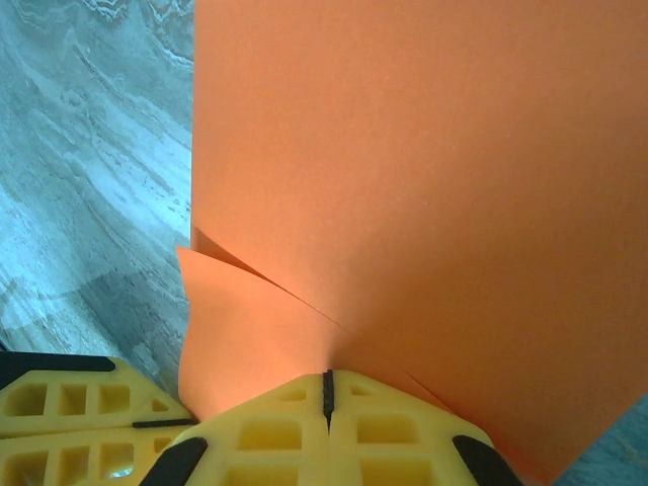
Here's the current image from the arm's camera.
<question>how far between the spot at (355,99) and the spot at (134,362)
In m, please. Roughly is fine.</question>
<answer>0.16 meters.</answer>
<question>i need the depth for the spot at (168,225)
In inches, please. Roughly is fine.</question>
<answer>5 inches.</answer>
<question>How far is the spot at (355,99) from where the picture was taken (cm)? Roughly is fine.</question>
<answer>7 centimeters.</answer>
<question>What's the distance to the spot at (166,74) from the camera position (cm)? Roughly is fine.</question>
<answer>10 centimeters.</answer>
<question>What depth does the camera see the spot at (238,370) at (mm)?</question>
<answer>118 millimeters.</answer>
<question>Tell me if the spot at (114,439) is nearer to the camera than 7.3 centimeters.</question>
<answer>No.</answer>
